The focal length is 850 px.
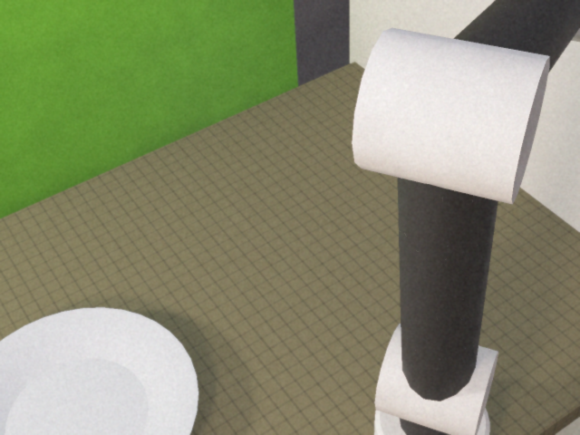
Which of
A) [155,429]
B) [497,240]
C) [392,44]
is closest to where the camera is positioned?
[392,44]

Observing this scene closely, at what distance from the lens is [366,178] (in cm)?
103.7

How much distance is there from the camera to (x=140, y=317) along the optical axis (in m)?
0.873

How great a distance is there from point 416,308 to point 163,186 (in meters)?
0.539

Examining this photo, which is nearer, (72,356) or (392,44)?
(392,44)

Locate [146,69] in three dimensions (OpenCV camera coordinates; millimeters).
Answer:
(-211, -218, 1248)

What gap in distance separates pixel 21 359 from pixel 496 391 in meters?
0.471

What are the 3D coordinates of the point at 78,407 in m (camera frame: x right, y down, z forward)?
(-0.205, 0.184, 0.822)

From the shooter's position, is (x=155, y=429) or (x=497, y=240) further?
(x=497, y=240)

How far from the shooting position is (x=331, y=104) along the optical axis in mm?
1144

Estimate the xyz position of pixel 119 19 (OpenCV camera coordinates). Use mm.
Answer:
(-236, -274, 1173)

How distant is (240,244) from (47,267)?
0.219 metres

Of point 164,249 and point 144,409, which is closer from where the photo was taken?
point 144,409

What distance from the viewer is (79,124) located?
123.8cm

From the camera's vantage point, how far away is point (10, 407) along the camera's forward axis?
82.6cm

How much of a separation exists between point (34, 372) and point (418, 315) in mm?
446

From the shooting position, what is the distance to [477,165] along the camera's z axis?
1.372 ft

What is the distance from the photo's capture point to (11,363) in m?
0.851

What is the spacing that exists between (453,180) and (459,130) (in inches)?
1.22

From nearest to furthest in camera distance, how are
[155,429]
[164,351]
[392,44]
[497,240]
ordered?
[392,44] < [155,429] < [164,351] < [497,240]

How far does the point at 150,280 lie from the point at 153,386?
5.71 inches

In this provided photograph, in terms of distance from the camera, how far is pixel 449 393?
0.669 m

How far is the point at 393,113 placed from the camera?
0.424 meters
